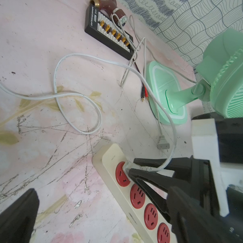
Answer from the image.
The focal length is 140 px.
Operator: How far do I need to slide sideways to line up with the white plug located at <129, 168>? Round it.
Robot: 4 centimetres right.
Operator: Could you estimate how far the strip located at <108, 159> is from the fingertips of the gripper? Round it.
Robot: 12 centimetres.
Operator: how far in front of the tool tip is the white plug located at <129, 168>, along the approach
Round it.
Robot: 10 centimetres.
